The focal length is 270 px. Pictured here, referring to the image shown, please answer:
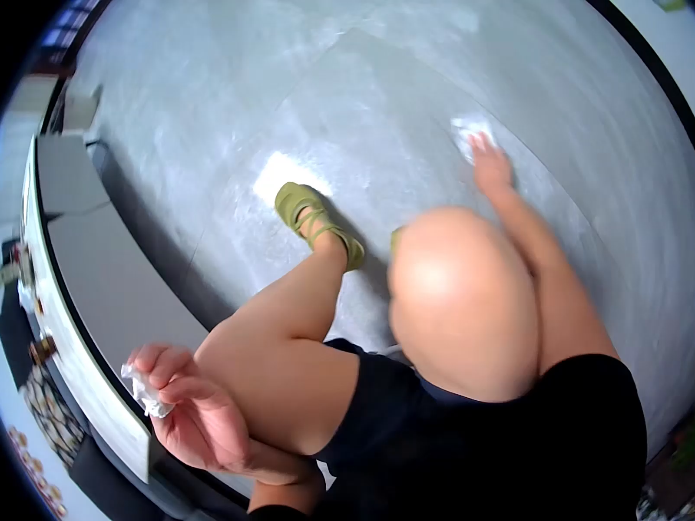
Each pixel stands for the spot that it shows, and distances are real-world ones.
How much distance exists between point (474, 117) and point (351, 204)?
348 millimetres

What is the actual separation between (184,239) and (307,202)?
0.450 m

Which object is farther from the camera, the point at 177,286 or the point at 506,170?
the point at 177,286

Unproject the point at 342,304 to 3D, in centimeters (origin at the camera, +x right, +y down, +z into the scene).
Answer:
(-1.2, 10.6, 64.5)

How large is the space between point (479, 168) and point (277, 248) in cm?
49.3

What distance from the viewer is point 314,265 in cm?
44.8

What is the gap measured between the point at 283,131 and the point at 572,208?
0.747 m

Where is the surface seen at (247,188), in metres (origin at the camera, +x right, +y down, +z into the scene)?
(-0.260, -0.186, 0.634)

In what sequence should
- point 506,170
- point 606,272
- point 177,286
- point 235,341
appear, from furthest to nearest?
point 177,286, point 606,272, point 506,170, point 235,341

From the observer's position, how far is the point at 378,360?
1.090 ft

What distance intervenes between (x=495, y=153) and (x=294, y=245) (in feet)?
1.644

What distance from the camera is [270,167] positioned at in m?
0.617

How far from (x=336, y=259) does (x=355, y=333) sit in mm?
259

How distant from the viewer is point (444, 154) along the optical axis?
0.521 meters

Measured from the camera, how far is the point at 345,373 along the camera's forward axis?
0.947 ft

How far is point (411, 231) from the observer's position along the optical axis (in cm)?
19.5

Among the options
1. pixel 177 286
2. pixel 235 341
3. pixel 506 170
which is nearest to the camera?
pixel 235 341

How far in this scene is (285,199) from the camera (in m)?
0.557

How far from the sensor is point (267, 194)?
628 millimetres

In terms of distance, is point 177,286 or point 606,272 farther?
point 177,286

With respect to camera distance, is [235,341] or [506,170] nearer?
[235,341]

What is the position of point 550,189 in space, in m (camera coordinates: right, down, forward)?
(0.477, -0.177, 0.481)

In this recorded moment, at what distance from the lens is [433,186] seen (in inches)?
21.38
